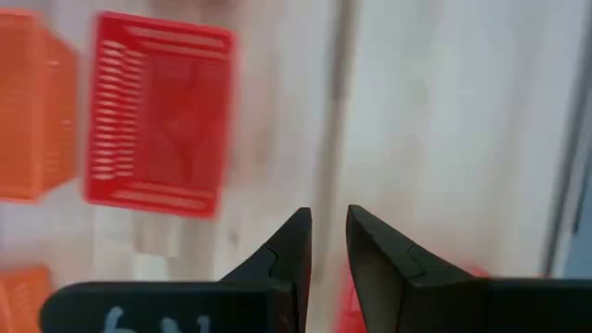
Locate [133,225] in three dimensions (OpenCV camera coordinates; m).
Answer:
(-0.173, 0.059, 0.306)

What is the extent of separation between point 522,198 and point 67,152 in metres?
0.420

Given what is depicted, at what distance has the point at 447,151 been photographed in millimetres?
257

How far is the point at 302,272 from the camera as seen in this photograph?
63mm

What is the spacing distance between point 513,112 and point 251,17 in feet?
0.827

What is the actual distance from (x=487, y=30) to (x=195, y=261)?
34.6cm

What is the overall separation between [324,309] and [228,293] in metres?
0.266

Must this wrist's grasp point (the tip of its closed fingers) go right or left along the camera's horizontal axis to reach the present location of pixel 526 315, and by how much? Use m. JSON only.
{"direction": "right", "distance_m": 0.017}

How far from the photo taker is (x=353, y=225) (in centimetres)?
9.0

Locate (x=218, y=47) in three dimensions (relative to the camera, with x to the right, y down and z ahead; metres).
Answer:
(-0.073, -0.105, 0.262)

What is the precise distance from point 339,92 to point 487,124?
0.134 m

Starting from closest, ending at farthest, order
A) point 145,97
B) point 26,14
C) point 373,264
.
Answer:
point 373,264 → point 26,14 → point 145,97

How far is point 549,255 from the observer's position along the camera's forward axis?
0.281m

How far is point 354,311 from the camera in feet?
0.880

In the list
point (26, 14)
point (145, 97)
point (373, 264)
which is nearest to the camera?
point (373, 264)

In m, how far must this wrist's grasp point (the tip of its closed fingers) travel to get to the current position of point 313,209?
0.200

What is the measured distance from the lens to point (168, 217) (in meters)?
0.306

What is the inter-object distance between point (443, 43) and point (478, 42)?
0.030 meters

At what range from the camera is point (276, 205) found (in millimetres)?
307

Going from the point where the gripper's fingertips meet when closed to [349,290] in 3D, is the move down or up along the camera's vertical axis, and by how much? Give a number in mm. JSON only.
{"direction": "down", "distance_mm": 92}

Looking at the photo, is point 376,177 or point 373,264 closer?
point 373,264

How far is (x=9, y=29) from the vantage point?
0.250m

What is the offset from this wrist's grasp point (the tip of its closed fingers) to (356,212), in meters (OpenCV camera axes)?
(0.008, -0.004, -0.009)

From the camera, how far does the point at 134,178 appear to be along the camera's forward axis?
0.970 ft

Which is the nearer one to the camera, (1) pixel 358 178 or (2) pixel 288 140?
(1) pixel 358 178

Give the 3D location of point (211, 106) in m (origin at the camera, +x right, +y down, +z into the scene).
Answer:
(-0.089, -0.060, 0.295)

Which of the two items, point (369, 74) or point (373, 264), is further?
point (369, 74)
